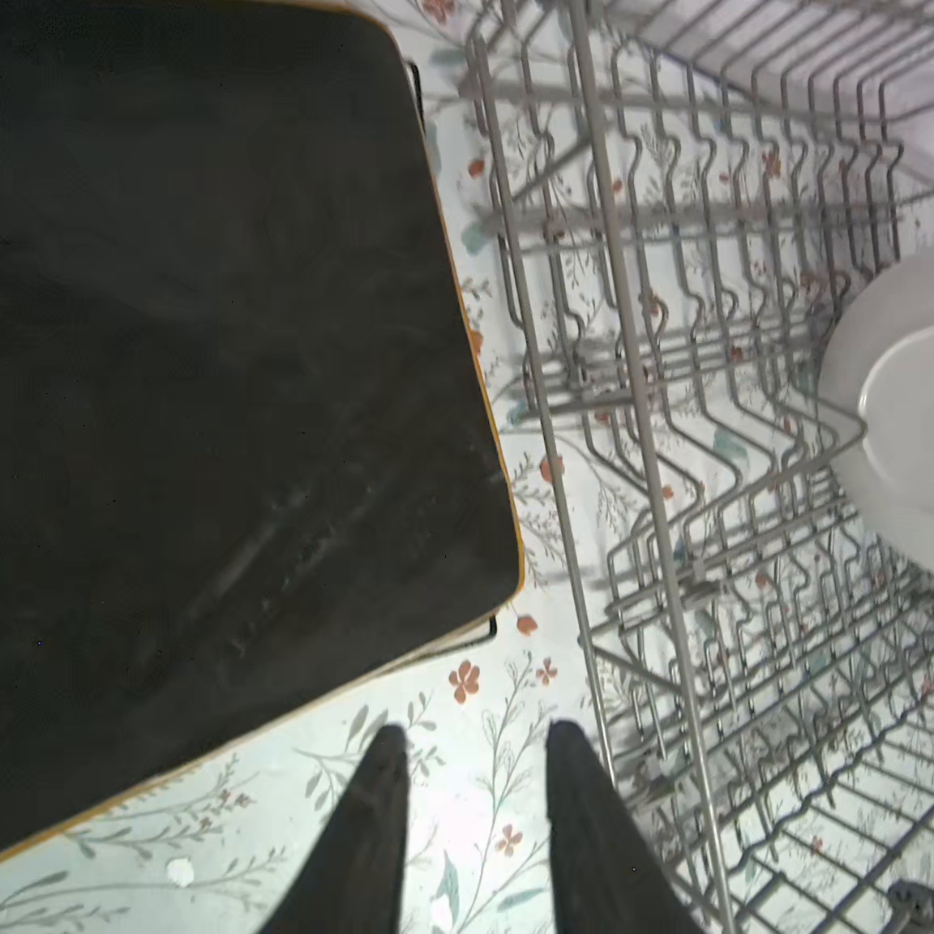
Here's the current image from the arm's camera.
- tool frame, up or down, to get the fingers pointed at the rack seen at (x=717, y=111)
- Up.
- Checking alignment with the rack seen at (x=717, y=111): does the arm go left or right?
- Right.
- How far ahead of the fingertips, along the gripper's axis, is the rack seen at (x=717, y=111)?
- Roughly 31.0 centimetres.
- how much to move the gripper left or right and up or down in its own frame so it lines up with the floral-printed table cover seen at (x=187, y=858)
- Left by 11.0 centimetres, then down by 13.5 centimetres.
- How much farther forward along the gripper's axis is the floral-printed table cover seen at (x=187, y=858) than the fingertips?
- Roughly 5.8 centimetres.
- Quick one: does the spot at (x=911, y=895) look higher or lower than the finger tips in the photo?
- Lower.
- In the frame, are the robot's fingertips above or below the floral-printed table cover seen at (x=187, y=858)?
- Above.
